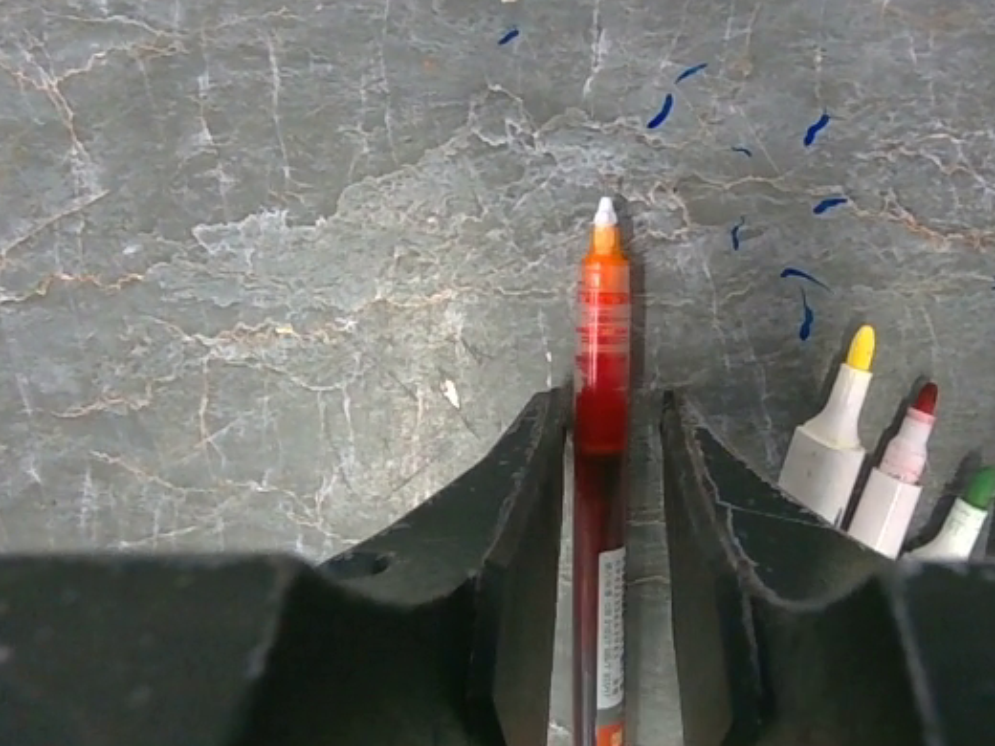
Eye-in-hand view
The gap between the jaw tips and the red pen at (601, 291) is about two centimetres.
